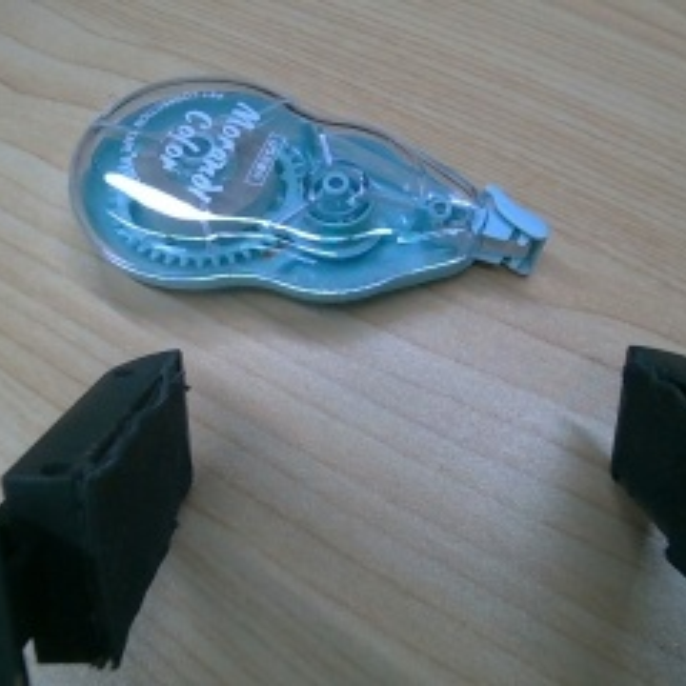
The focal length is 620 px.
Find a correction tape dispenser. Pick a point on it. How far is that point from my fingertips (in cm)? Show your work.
Where the fingertips would meet: pixel (396, 378), depth ≈ 11.2 cm
Correction tape dispenser: pixel (235, 192), depth ≈ 11.8 cm
Forward = object depth - fingertip depth = 11.8 - 11.2 = 0.6 cm
Right of the fingertips ≈ -3.0 cm
Down from the fingertips ≈ -3.5 cm
Total distance = √(forward² + right² + down²) = √(0.6² + (-3.0)² + (-3.5)²) = 4.6 cm
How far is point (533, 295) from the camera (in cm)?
12.3
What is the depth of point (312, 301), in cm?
12.2
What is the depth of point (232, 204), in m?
0.117
